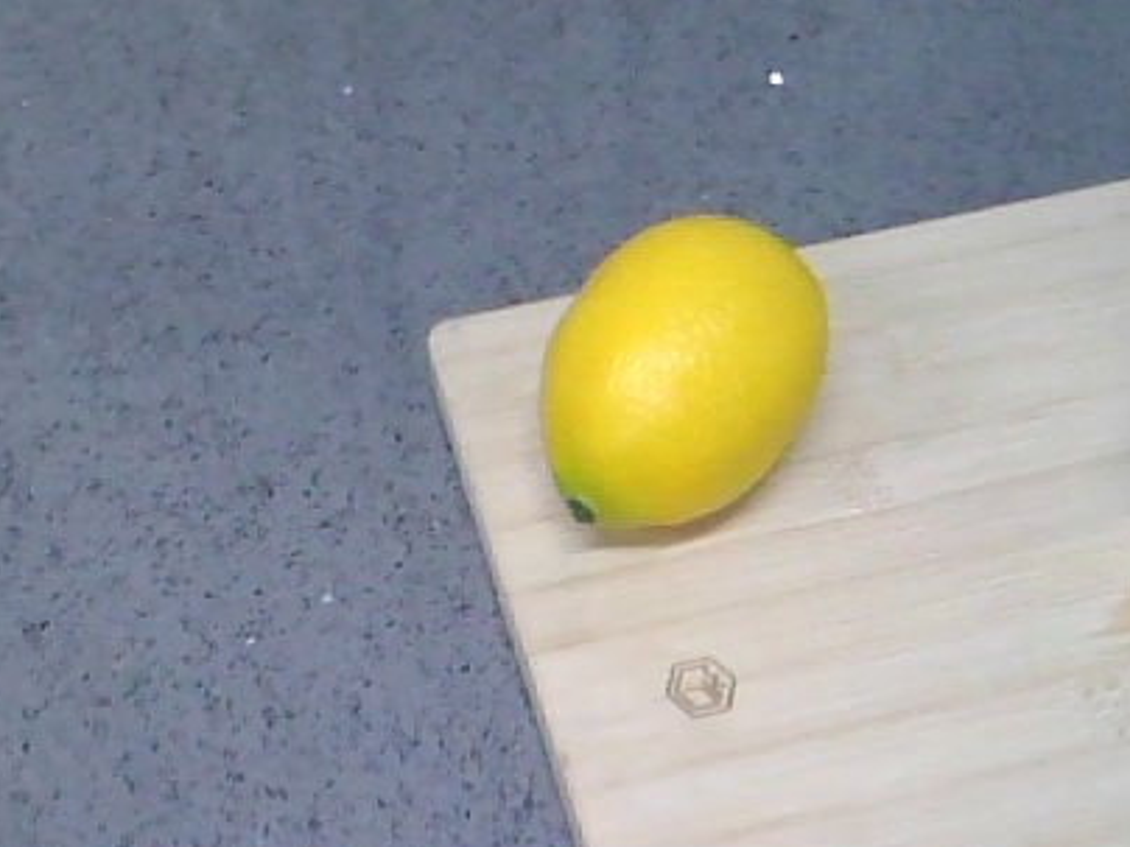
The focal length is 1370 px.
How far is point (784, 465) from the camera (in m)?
0.379
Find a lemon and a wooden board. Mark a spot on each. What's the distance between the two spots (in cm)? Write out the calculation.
Lemon: pixel (683, 359), depth ≈ 32.4 cm
Wooden board: pixel (983, 736), depth ≈ 33.7 cm
Gap across the image ≈ 11.7 cm
Depth gap = 33.7 − 32.4 = 1.3 cm
Distance = √(gap across the image² + depth gap²) = √(11.7² + 1.3²) = 11.8 cm
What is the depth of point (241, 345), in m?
0.433
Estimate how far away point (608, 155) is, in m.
0.473
